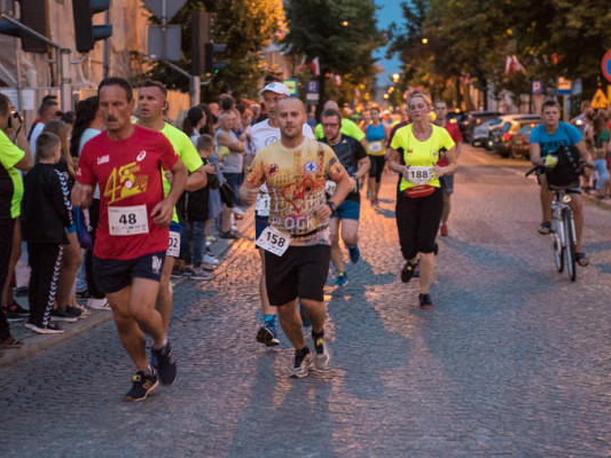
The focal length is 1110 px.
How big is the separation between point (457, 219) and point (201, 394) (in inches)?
483

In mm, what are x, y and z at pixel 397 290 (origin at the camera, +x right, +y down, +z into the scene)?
(915, 612, 11055)

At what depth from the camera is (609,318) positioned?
9326 millimetres

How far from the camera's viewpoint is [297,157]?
703cm

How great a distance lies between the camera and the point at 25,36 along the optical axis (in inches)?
484

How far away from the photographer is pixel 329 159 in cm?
713

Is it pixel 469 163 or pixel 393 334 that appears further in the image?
pixel 469 163

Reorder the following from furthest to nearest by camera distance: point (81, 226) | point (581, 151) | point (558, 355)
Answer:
point (581, 151) → point (81, 226) → point (558, 355)

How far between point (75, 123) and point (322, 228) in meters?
3.00

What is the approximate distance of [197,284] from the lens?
11.7 meters

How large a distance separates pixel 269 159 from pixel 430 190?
10.9ft

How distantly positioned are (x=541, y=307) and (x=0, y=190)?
4.84 metres

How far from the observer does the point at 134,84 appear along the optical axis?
111ft

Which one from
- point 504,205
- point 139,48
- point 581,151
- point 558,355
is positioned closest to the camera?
point 558,355

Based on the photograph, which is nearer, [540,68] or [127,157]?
[127,157]

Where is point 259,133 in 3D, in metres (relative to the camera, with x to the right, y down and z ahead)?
(-0.40, -0.84, 9.68)

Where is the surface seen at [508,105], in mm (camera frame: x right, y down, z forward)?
(14066, -8543, 76869)

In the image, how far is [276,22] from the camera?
35.1m

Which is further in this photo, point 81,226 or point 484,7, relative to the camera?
point 484,7

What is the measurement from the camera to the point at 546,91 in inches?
2083

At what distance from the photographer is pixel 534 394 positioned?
6.57 metres

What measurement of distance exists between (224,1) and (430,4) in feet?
139

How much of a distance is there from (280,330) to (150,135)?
9.87ft
